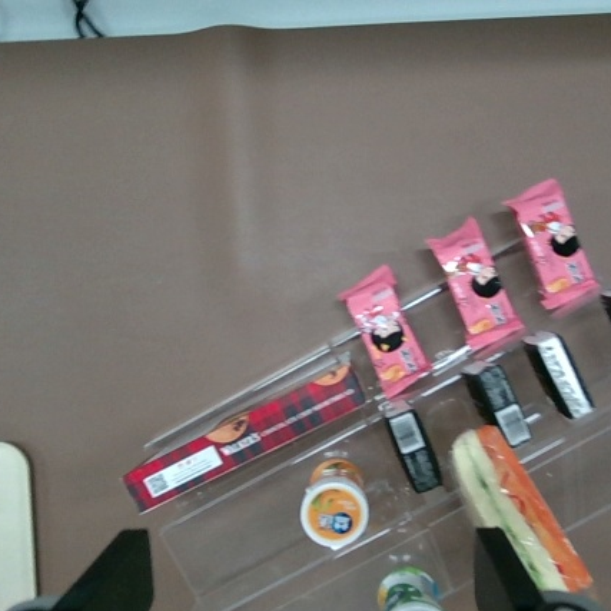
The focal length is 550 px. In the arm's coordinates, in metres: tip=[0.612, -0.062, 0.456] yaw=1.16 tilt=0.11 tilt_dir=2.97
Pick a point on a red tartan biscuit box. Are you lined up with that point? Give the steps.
Red tartan biscuit box: at (328, 397)
Spot straight below the gripper: (355, 395)
Offset right in the picture ≈ -0.024 m
Offset up in the picture ≈ -0.001 m
Picture right, in the arm's axes = (cos(yaw), sin(yaw)) = (cos(1.16), sin(1.16)) = (0.399, 0.917)
Picture up, in the arm's axes = (-sin(yaw), cos(yaw)) = (-0.917, 0.399)
Move = offset right × picture right + offset up × picture up = -0.024 × (0.399, 0.917) + (-0.001) × (-0.917, 0.399) = (-0.009, -0.022) m
New position = tip + move = (0.612, -0.062) + (-0.009, -0.022) = (0.603, -0.084) m
Length of the move = √((-0.009)² + (-0.022)²) = 0.024 m
Lined up (within 0.02 m)? 0.024 ≥ 0.02, so no
